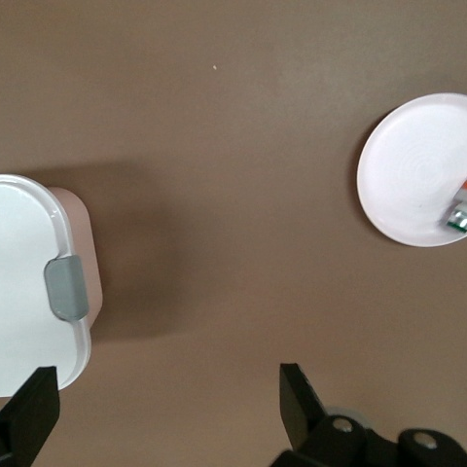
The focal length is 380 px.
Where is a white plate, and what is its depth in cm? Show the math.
Pixel: (437, 140)
Endpoints: (430, 95), (430, 246)
Size in the image = 246 - 95 = 151 px
Actual size ≈ 18.5 cm
Distance from the camera = focal length * actual size / size in the image = 380 * 18.5 / 151 = 46.6 cm
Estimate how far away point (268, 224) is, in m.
0.503
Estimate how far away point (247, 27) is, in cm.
45.6
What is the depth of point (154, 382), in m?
0.564
